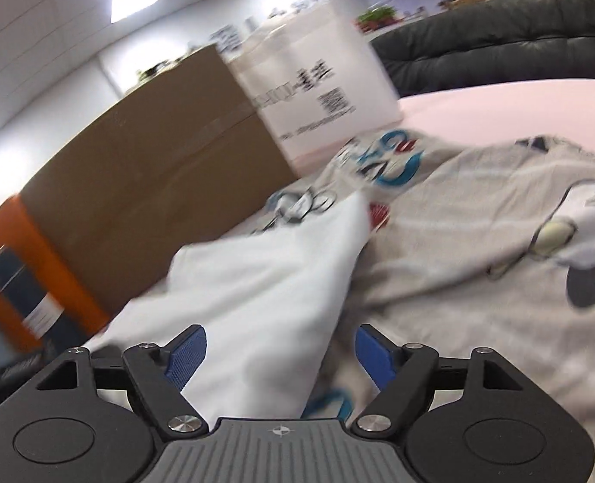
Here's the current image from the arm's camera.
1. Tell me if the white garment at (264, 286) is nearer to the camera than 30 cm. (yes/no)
Yes
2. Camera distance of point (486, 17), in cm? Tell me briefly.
The z-distance from the camera to point (486, 17) is 91.7 cm.
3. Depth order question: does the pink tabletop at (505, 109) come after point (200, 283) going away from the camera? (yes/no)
Yes
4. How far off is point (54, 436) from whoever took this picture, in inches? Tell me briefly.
From the lens, point (54, 436) is about 1.6 in away.
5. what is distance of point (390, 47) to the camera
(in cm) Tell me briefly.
Point (390, 47) has a depth from the camera of 148.0 cm.
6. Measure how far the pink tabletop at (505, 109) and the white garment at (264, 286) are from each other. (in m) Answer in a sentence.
Taking depth into account, the pink tabletop at (505, 109) and the white garment at (264, 286) are 0.424 m apart.
